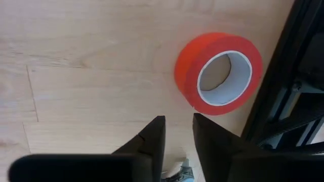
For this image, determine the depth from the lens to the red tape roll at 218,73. 0.149 metres
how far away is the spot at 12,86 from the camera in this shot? 0.117 metres
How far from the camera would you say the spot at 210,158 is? 0.076 metres
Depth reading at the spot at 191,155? 0.184 metres
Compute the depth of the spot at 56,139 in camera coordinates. 0.141 metres
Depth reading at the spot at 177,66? 0.134 metres
